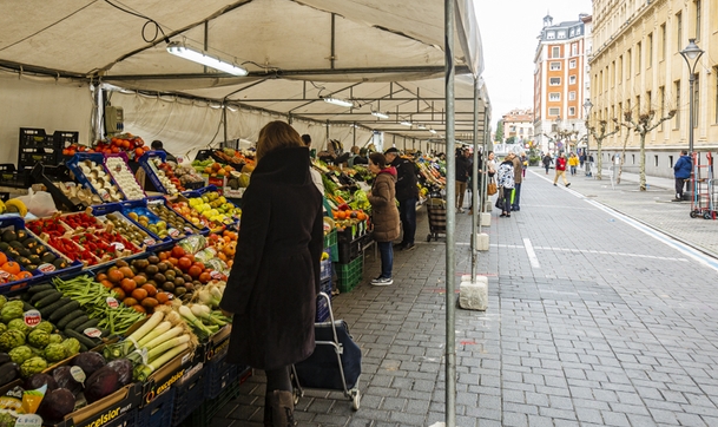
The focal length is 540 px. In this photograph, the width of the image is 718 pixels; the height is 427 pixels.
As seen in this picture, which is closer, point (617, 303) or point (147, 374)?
point (147, 374)

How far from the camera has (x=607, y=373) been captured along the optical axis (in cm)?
506

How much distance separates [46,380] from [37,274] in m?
1.34

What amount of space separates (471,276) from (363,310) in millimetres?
1750

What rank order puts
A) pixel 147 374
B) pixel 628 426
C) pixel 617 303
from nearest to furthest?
pixel 147 374 < pixel 628 426 < pixel 617 303

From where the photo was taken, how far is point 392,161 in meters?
9.89

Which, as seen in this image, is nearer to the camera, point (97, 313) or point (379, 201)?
point (97, 313)

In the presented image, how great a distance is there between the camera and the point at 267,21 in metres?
7.67

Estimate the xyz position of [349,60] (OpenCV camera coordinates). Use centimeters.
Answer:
(-13, -238, 831)

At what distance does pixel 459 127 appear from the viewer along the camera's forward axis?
80.0ft

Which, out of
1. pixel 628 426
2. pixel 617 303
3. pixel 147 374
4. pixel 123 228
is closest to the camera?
pixel 147 374

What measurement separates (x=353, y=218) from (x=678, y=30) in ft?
123

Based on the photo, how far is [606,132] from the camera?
56.9 m

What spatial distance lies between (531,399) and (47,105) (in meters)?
8.54

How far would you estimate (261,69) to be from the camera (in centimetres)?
960

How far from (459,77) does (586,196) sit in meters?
20.4

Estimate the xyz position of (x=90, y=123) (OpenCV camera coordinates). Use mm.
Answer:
(-4859, -1657, 9999)

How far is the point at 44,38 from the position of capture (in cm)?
741

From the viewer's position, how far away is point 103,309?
160 inches

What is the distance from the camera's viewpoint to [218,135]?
1414 centimetres

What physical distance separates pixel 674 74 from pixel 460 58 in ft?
120

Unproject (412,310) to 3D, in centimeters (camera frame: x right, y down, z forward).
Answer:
(71, 126, 709)

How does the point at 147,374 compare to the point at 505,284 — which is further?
the point at 505,284
